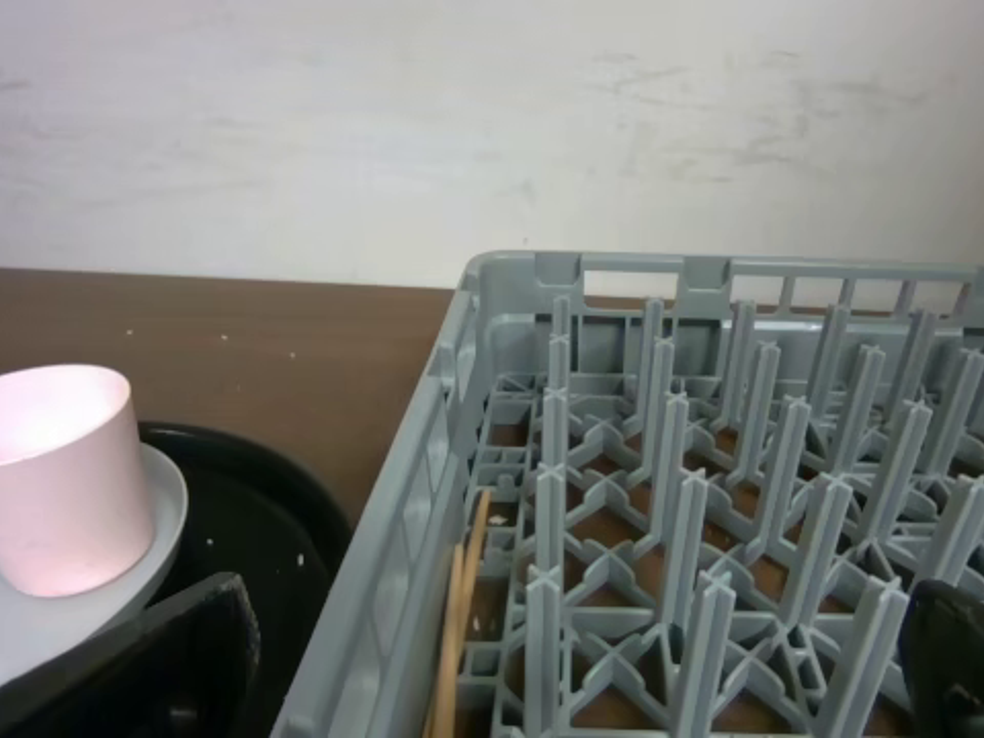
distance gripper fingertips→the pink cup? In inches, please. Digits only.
10
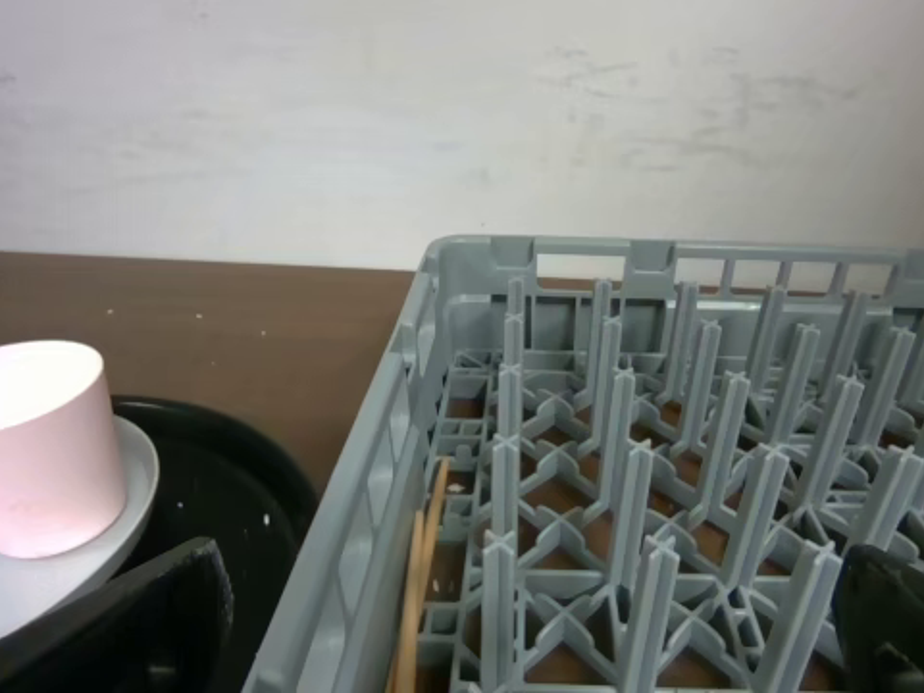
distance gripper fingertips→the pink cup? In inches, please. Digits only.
11
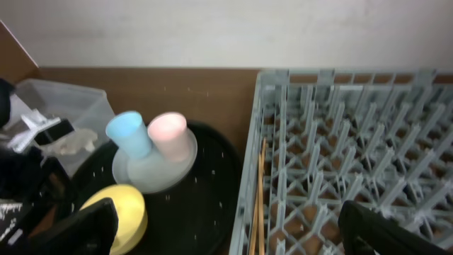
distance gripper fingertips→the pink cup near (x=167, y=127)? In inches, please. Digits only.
15
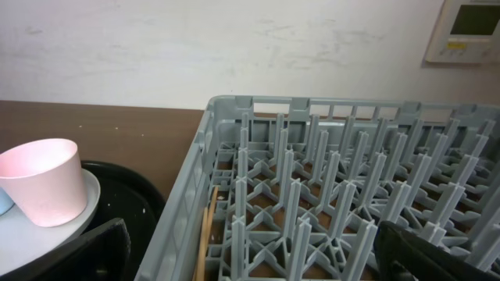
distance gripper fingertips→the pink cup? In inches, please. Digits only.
10
